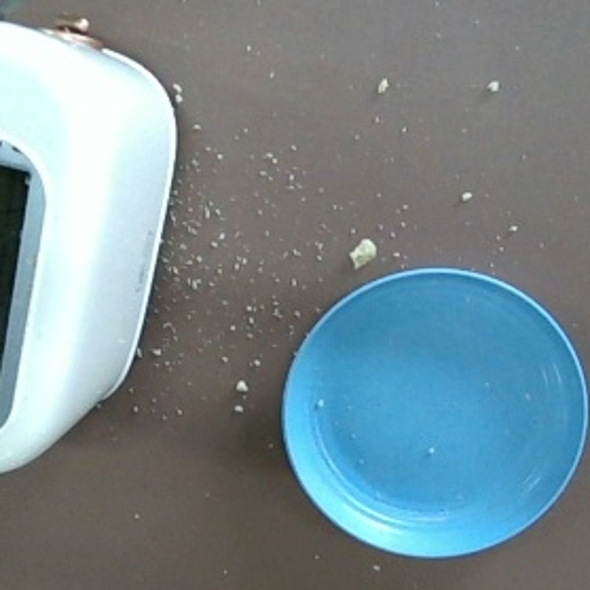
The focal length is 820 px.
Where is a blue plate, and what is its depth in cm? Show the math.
Location: (434, 404)
Edge pixels: (284, 413), (586, 413)
Size in the image = 586 - 284 = 302 px
Physical size ~ 19.6 cm
Depth = focal length * physical size / size in the image = 820 * 19.6 / 302 = 53.2 cm
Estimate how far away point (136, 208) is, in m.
0.45
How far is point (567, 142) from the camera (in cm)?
51.1
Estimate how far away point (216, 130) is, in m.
0.52
